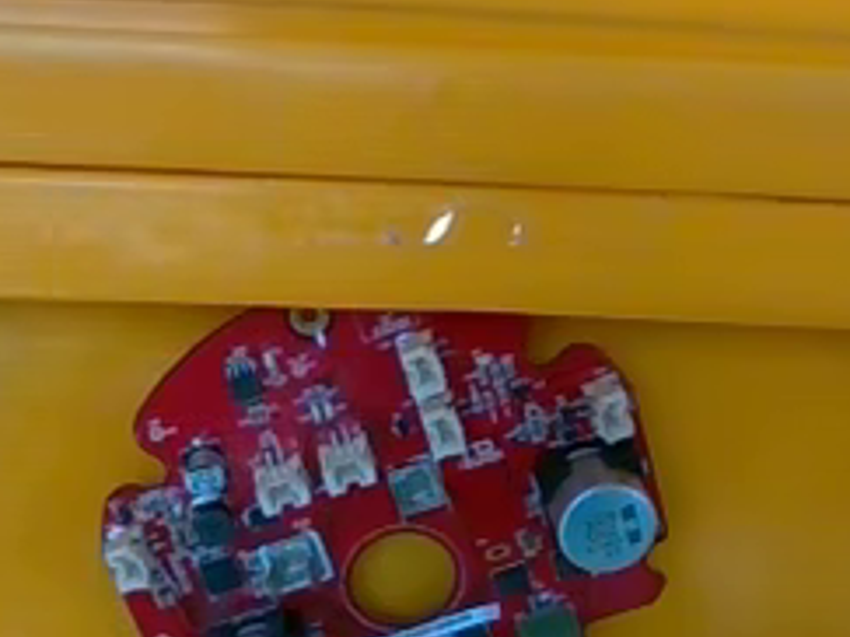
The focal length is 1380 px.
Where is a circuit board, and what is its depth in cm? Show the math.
Location: (271, 460)
Edges: (106, 527), (651, 543)
Apparent size = √((651 − 106)² + (543 − 527)²) = 545 px
True size ≈ 8.8 cm
Distance = focal length × true size / apparent size = 1380 × 8.8 / 545 = 22.3 cm
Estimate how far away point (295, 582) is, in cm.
23.3
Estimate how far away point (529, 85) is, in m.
0.157
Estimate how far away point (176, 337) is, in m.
0.226
